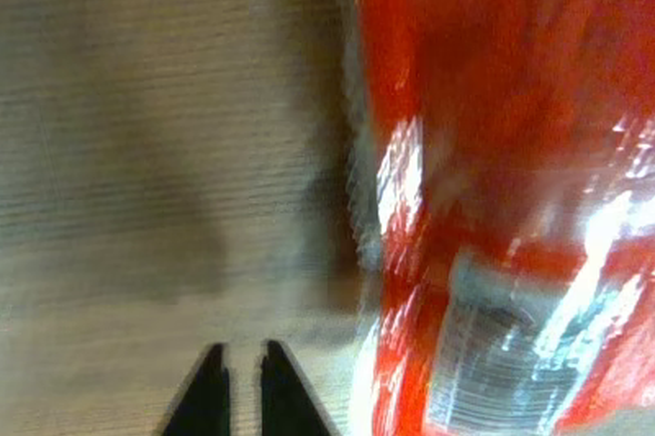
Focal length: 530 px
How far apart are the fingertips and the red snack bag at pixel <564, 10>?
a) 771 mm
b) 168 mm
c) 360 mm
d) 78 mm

d) 78 mm

